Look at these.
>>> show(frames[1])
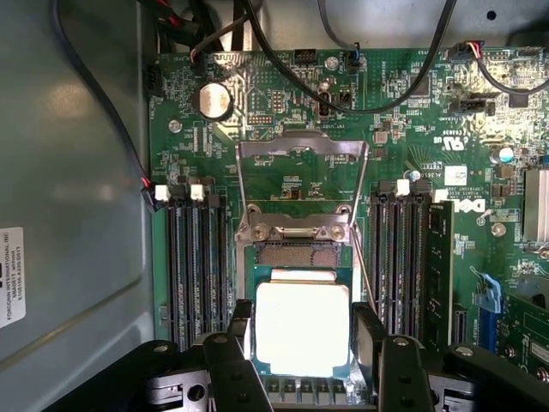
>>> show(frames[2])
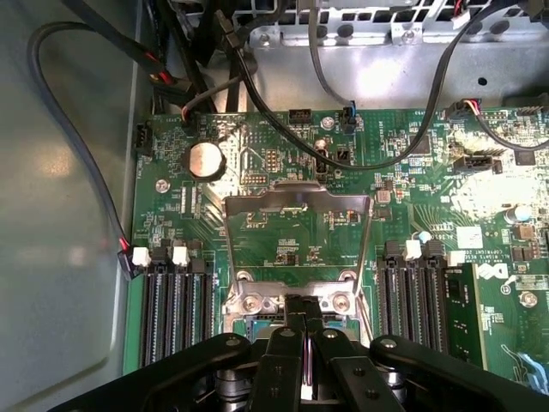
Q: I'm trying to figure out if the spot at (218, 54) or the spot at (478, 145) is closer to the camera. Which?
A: spot at (478, 145)
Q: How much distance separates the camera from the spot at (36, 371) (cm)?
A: 11.9
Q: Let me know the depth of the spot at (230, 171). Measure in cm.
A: 19.2
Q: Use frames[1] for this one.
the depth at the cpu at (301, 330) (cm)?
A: 13.6
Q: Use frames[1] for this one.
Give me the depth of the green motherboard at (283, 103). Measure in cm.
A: 20.1
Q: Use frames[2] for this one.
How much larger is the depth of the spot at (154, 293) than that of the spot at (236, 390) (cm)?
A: 8.1
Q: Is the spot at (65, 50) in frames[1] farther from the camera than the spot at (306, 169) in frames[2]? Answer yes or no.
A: No.
